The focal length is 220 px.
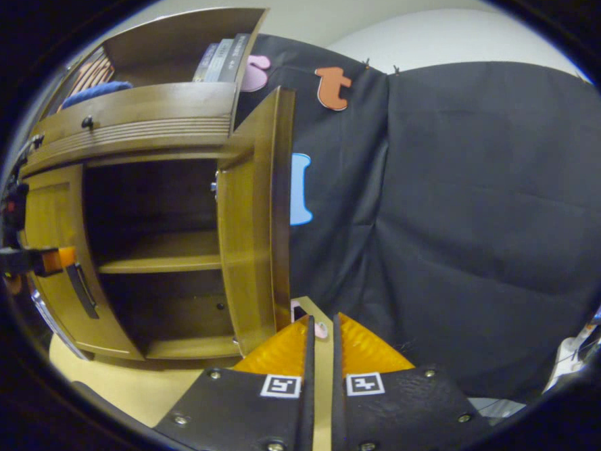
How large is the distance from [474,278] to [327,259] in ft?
2.265

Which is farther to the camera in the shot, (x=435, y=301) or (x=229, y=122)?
(x=435, y=301)

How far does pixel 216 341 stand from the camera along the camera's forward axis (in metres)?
0.558

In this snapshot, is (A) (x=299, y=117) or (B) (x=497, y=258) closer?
(B) (x=497, y=258)

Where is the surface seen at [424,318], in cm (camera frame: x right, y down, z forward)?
(57.7, 50.1, 82.0)

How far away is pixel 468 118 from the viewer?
60.0cm

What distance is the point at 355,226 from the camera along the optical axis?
107.4 centimetres

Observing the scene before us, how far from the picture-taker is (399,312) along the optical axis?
37.99 inches

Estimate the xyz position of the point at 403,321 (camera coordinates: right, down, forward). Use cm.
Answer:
(52.2, 56.6, 93.0)

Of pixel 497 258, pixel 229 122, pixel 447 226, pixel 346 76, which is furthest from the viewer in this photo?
pixel 346 76

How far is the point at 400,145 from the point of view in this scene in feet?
3.067

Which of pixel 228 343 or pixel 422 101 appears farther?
pixel 422 101

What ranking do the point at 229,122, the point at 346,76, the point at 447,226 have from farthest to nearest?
the point at 346,76 → the point at 447,226 → the point at 229,122

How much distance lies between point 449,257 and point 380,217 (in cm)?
43.8

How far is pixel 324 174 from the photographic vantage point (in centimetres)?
92.1

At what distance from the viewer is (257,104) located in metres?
0.718

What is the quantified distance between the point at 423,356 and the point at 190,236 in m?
1.204

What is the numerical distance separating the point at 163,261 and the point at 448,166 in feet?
3.355

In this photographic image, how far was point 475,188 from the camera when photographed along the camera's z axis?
2.053 ft

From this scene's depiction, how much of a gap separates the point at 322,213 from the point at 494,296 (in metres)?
0.847

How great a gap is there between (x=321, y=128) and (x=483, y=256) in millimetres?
905

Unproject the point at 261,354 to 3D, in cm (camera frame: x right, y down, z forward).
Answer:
(-2.1, 7.4, 9.2)

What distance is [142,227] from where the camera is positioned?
1.982ft
